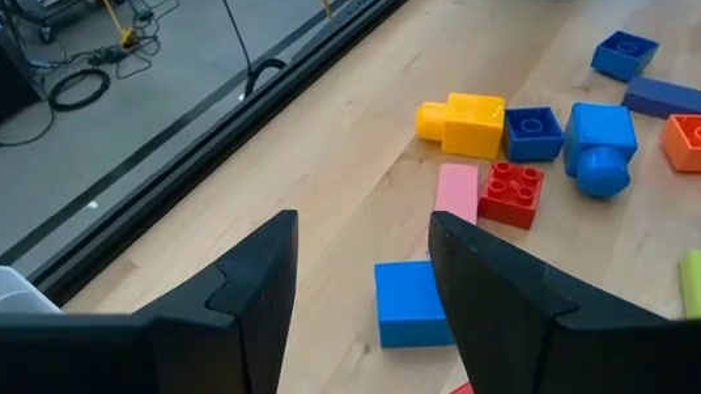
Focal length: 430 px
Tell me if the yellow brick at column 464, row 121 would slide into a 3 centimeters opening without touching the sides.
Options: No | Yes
No
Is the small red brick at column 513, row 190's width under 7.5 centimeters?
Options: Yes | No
Yes
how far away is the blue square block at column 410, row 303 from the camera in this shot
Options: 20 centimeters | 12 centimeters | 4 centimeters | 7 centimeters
20 centimeters
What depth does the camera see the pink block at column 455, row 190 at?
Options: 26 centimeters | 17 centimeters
26 centimeters
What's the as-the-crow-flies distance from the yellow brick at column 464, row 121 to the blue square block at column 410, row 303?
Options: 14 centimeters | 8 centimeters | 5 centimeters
14 centimeters
